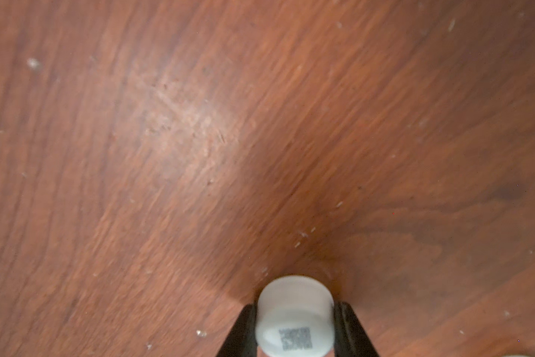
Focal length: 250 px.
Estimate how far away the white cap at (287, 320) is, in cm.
8.4
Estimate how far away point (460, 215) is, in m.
0.082
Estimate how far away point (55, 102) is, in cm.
6.8
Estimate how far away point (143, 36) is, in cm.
6.2
